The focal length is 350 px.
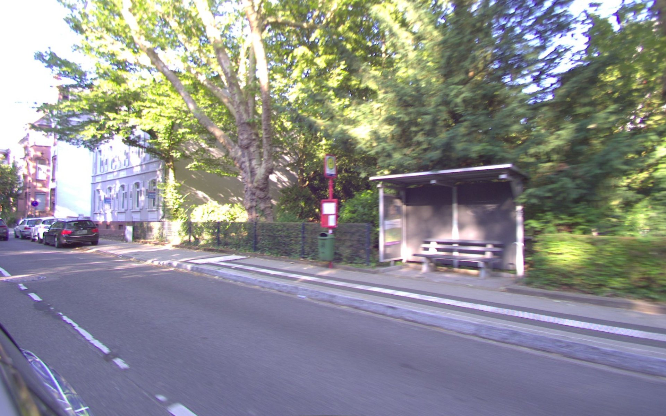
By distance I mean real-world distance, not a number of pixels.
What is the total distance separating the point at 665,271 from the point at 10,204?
62798 mm

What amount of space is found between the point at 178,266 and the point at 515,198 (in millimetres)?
9493

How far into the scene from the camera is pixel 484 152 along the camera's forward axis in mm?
7184

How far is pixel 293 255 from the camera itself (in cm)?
1095

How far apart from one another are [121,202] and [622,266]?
30.0m

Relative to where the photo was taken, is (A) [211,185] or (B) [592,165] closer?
(B) [592,165]

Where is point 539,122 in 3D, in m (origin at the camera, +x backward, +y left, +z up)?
(-7.80, -4.78, 1.85)

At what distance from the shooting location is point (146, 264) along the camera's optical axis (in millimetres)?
11879

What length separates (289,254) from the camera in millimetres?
11257

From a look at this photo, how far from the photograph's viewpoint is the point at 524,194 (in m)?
7.57

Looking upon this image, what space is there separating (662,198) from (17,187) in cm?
6259

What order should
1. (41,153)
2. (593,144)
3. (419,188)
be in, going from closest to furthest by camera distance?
(593,144), (419,188), (41,153)

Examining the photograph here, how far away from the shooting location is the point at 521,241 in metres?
6.66

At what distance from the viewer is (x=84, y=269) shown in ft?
32.3

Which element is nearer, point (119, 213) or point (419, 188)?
point (419, 188)

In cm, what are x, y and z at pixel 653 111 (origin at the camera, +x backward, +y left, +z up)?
(-772, -726, 206)

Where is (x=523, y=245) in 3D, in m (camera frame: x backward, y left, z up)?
(-6.65, -3.77, -0.72)

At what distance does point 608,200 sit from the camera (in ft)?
22.8

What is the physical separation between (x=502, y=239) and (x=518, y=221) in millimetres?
532

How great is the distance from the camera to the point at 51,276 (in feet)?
28.2

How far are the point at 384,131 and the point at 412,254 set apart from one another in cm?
336

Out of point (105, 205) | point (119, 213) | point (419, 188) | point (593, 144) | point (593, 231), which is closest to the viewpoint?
point (593, 231)

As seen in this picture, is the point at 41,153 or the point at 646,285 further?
the point at 41,153
